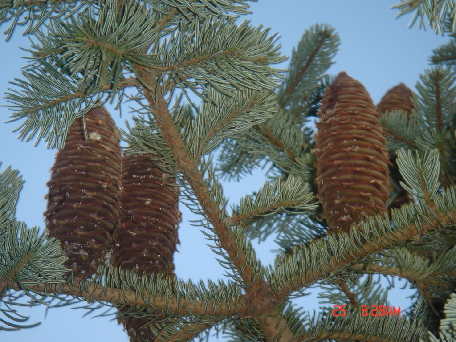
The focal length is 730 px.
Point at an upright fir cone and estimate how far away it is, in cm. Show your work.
Pixel: (87, 192)
Edge pixels: (77, 275), (96, 107)
Span in pixels = √((96 - 77)² + (275 - 107)²) = 169 px
Actual span ≈ 11.0 cm
Distance from the camera = focal length × actual span / span in pixels = 730 × 11.0 / 169 = 47.5 cm
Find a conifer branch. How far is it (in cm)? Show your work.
Pixel: (193, 174)
Edge pixels: (137, 65), (254, 286)
Span in pixels = √((254 - 137)² + (286 - 65)²) = 250 px
Actual span ≈ 14.9 cm
Distance from the camera = focal length × actual span / span in pixels = 730 × 14.9 / 250 = 43.5 cm
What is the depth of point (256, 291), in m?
0.452
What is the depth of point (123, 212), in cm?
50.2
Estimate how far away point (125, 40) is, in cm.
37.8
